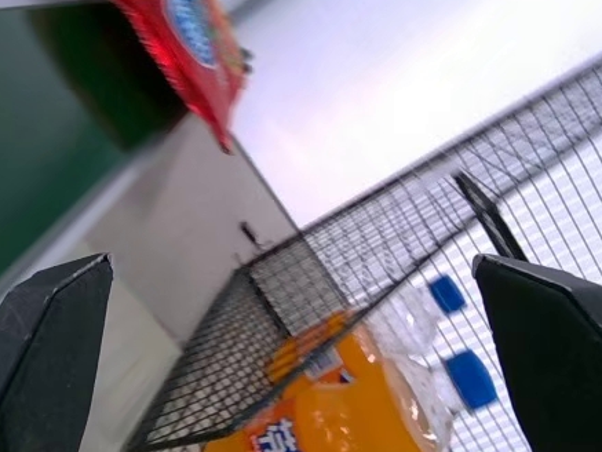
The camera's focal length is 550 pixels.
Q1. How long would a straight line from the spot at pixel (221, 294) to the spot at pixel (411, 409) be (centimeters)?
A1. Around 20.7 cm.

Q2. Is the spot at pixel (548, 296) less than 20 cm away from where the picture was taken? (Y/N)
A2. Y

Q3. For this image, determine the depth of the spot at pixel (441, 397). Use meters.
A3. The camera is 0.271 m from the spot at pixel (441, 397).

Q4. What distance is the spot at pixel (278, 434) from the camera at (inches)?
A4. I'd estimate 10.8 in.

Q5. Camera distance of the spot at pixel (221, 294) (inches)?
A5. About 17.1 in.

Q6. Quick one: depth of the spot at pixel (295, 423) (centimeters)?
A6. I'd estimate 27.4 cm.

